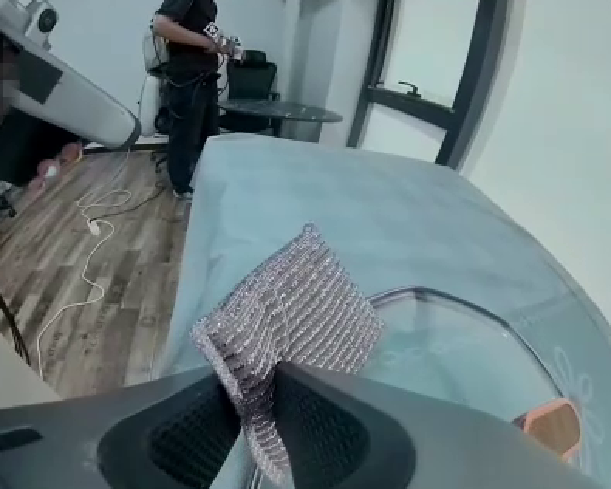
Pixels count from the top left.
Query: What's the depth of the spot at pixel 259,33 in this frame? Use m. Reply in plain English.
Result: Around 1.900 meters.
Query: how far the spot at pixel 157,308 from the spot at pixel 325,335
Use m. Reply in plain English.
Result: ~1.051 meters
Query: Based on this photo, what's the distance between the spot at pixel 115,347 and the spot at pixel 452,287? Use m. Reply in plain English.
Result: Looks like 1.090 meters.
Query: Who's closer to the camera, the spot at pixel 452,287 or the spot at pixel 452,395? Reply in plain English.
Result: The spot at pixel 452,395 is closer to the camera.
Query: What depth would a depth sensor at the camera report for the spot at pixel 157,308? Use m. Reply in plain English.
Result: It's about 0.901 meters away.
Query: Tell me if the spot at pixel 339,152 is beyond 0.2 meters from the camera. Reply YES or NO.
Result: YES
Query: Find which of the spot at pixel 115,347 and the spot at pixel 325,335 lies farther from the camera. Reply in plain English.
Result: The spot at pixel 115,347 is further.
